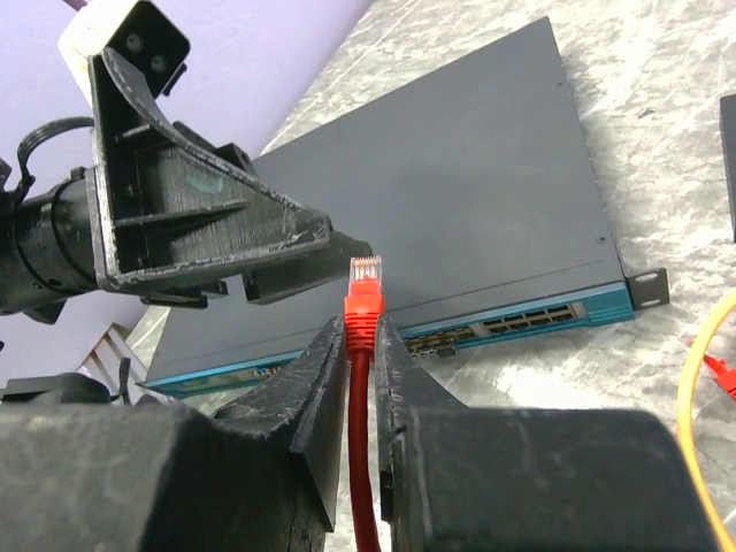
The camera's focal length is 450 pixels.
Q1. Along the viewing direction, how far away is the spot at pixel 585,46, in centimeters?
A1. 42.3 cm.

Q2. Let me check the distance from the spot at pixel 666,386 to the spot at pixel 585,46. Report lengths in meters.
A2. 0.329 m.

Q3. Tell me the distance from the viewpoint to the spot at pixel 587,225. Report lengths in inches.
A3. 11.0 in.

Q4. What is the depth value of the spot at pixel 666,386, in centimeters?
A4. 25.2 cm.

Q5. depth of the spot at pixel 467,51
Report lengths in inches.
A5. 20.6 in.

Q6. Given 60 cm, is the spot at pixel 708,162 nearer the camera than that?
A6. Yes.

